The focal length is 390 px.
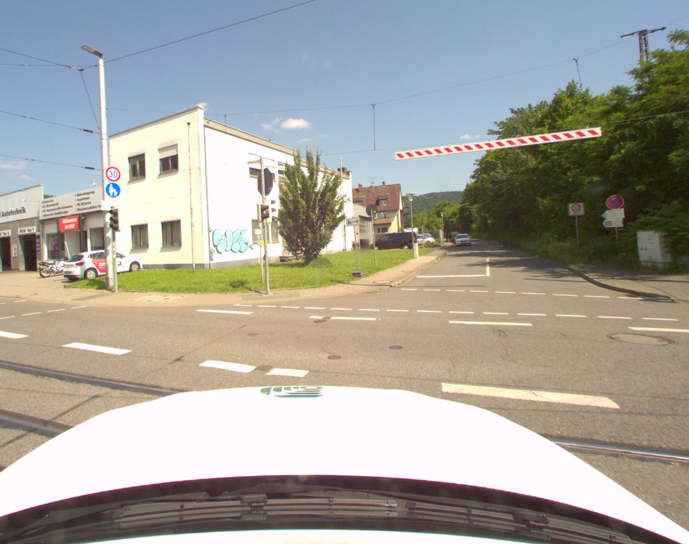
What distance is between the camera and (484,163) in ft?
221

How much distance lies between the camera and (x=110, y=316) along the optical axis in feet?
29.8

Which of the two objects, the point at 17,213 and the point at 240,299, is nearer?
the point at 240,299

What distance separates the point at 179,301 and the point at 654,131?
1906 centimetres

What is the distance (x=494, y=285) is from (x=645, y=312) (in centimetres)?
477

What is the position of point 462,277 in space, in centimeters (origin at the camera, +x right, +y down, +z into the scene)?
(444, 17, 1607)

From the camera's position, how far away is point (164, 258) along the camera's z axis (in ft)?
69.6

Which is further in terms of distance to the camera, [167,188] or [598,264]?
[167,188]

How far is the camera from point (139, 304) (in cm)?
1110

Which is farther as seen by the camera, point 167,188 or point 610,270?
point 167,188

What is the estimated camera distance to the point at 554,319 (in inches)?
334

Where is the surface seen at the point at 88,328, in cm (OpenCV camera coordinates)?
(-542, 119, 758)

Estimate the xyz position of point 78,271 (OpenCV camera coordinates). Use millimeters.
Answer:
(-12964, 30, 17147)

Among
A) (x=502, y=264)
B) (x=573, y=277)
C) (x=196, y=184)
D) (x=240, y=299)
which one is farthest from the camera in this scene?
(x=502, y=264)

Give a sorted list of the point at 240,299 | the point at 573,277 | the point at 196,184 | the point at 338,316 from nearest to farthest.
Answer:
the point at 338,316, the point at 240,299, the point at 573,277, the point at 196,184

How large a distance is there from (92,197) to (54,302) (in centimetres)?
1418

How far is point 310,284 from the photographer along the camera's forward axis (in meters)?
14.0

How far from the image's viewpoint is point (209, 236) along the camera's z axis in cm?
2019

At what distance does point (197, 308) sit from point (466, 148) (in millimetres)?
9051

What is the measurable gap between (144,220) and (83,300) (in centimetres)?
1046

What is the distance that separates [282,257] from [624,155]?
18.6 meters

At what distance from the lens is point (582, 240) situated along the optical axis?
75.1ft

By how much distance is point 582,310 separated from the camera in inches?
372
